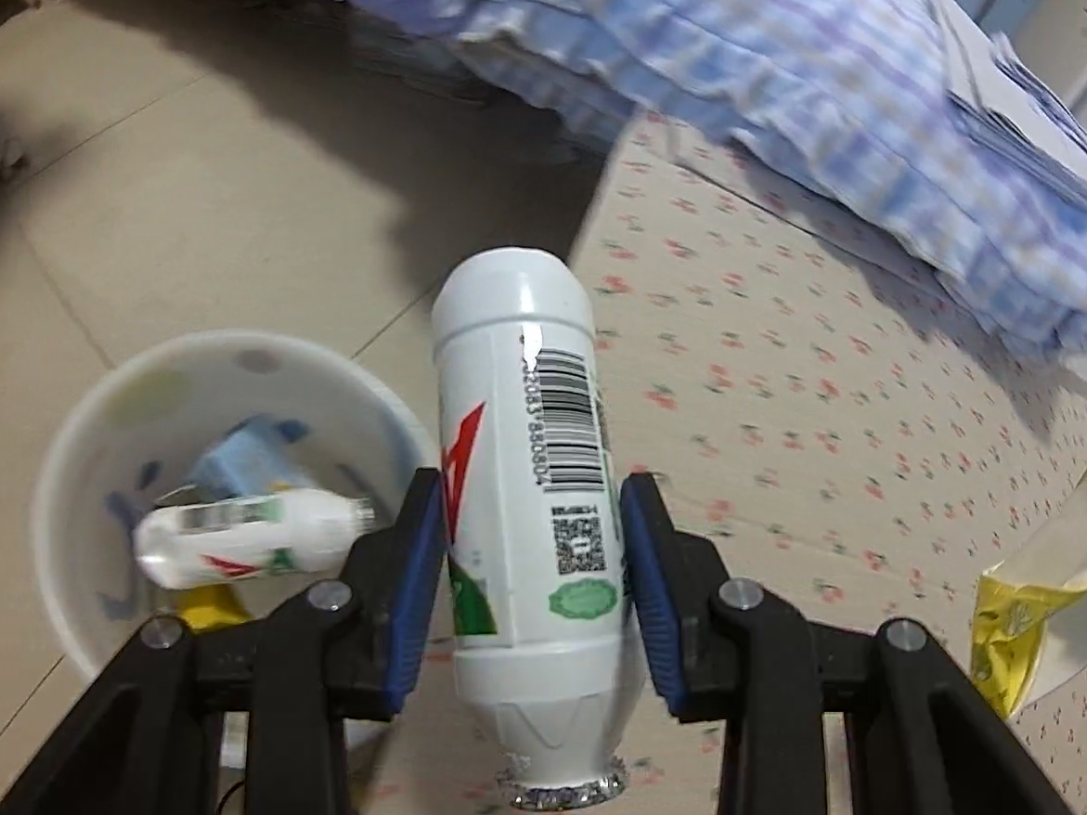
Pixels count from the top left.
> check: width of the white plastic bottle at (x=548, y=664) < 5 centimeters? Reply YES or NO.
YES
> For the white plastic bottle at (x=548, y=664) and the white trash bin at (x=130, y=442), whose distance to the camera is larger? Answer in a sentence.
Of the white plastic bottle at (x=548, y=664) and the white trash bin at (x=130, y=442), the one sitting further away is the white trash bin.
